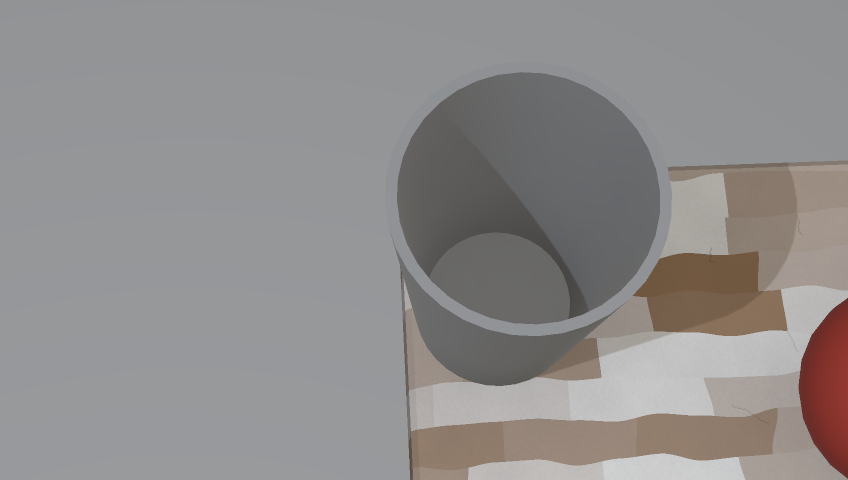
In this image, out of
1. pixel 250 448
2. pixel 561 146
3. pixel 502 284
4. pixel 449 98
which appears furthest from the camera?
pixel 250 448

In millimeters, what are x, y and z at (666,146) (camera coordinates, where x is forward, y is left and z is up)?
(1568, -202, 78)

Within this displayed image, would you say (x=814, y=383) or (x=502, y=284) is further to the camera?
(x=502, y=284)

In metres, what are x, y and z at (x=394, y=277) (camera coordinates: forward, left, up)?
(1.528, 0.024, -0.030)

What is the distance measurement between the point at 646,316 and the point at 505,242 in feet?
0.16

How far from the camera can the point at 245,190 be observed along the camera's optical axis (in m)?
1.54

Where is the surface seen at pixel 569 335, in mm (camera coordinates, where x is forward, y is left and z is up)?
(479, -37, -24)

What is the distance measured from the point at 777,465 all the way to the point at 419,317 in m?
0.13

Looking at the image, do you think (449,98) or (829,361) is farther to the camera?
(829,361)

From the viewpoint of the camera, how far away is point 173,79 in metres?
1.57

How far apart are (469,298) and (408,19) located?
1.03 metres

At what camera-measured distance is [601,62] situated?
158.7 cm

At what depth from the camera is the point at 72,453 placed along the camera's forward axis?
58.26 inches

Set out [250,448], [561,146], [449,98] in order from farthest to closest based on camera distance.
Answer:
[250,448], [561,146], [449,98]

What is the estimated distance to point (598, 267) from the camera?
21.46 inches

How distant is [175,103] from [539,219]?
1.03m

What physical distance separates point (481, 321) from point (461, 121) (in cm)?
6.3

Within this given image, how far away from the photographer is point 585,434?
1.889ft

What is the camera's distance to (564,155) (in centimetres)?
52.5

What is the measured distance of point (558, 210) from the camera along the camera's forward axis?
557mm

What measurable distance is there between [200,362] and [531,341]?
1.05 meters

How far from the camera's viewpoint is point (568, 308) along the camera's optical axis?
0.58m

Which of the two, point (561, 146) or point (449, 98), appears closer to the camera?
point (449, 98)
